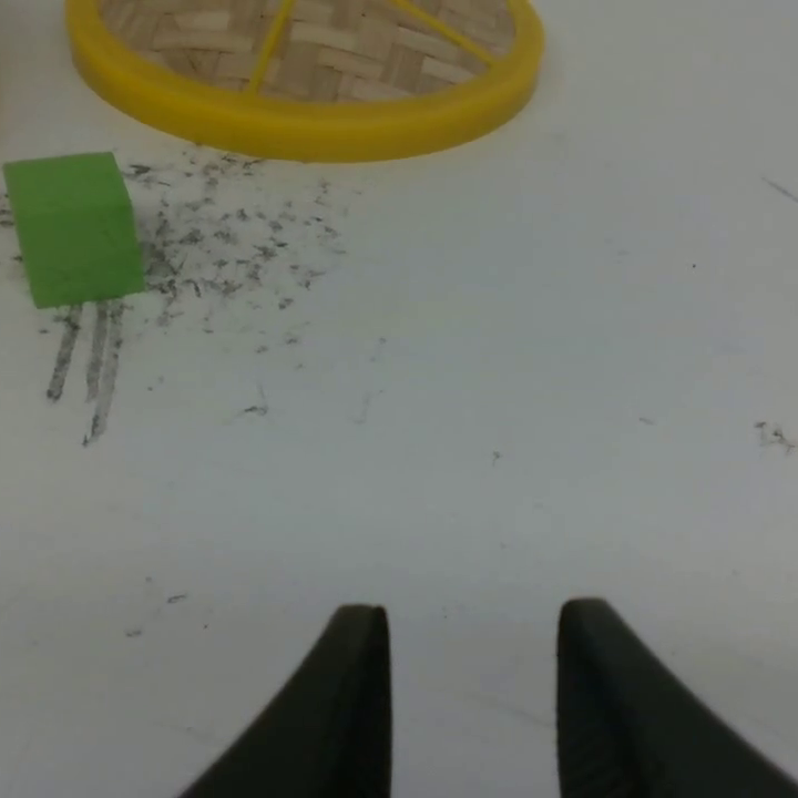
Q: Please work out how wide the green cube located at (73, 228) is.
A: 3.4 centimetres
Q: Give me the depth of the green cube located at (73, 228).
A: 29.9 centimetres
